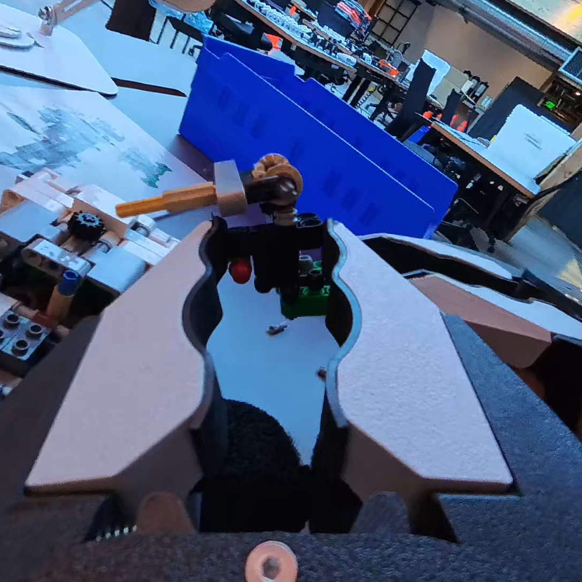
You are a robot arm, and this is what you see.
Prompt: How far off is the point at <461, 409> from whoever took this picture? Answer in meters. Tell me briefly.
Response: About 0.08 m from the camera.

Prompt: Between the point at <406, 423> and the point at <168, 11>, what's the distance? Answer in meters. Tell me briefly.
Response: About 3.21 m, straight-line.

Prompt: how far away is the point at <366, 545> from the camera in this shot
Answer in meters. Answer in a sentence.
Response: It's about 0.05 m away.

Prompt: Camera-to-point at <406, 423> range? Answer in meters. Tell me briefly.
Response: 0.07 m from the camera.

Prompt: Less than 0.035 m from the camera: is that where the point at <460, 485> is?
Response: Nope

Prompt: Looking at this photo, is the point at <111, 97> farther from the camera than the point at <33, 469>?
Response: Yep

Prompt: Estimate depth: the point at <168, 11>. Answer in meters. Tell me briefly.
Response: Roughly 2.61 m.

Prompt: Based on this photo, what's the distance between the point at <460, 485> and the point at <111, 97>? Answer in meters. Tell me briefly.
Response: Approximately 0.49 m.

